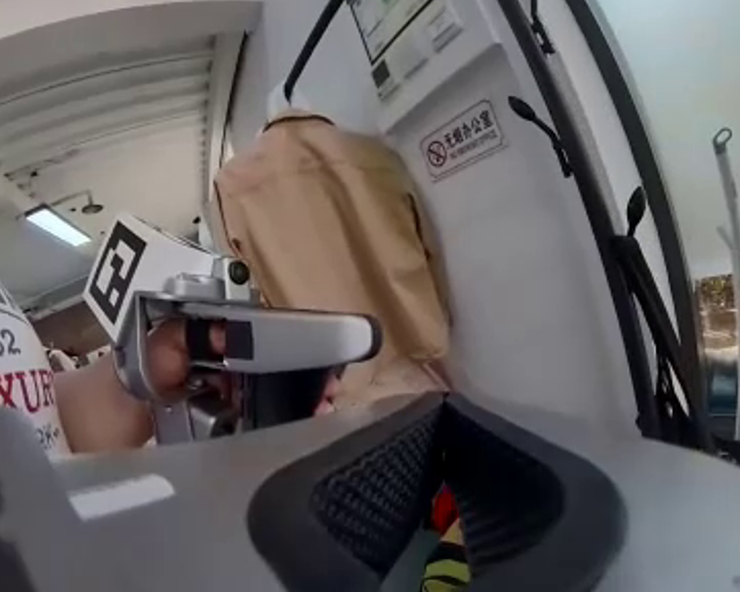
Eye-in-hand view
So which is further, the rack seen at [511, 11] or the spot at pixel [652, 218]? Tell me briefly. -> Farther: the spot at pixel [652, 218]
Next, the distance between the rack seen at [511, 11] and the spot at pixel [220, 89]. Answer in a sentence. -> My estimate is 91.7 in.
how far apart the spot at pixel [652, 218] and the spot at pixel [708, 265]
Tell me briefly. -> Looks like 8.8 in.
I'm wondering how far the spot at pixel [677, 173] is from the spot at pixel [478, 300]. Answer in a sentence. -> I get 24.5 in.
